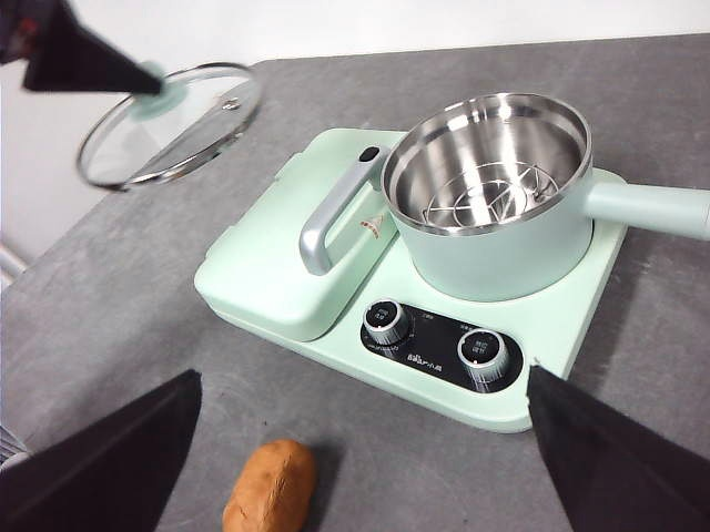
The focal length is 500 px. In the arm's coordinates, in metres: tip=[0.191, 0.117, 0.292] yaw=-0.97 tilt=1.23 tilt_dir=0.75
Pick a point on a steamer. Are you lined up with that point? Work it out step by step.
Steamer: pixel (488, 212)
Spot straight below the gripper: below the image
Error right in the image ~ 0.041 m
Error up in the image ~ 0.264 m
Image right, in the arm's axes = (cos(yaw), sin(yaw)) = (cos(-0.97), sin(-0.97)) = (0.565, -0.825)
Image up, in the arm's axes = (-sin(yaw), cos(yaw)) = (0.825, 0.565)
Move = error right * image right + error up * image up = 0.041 * (0.565, -0.825) + 0.264 * (0.825, 0.565) = (0.241, 0.115) m
Goal = tip + move = (0.191, 0.117) + (0.241, 0.115) = (0.432, 0.232) m
Length of the move = sqrt(0.241**2 + 0.115**2) = 0.267 m
Lined up (within 0.02 m)? 0.267 >= 0.02, so no
